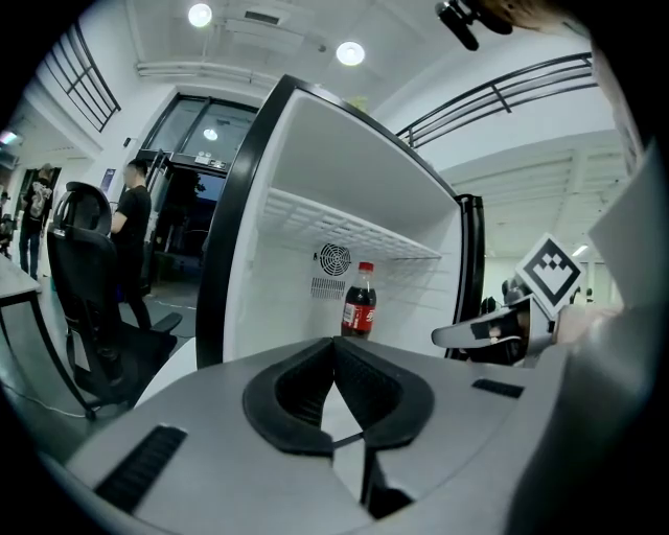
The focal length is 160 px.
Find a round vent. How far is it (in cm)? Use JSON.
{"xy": [332, 259], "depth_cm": 36.9}
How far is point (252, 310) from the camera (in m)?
0.289
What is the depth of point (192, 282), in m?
2.420
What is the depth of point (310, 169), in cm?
23.6
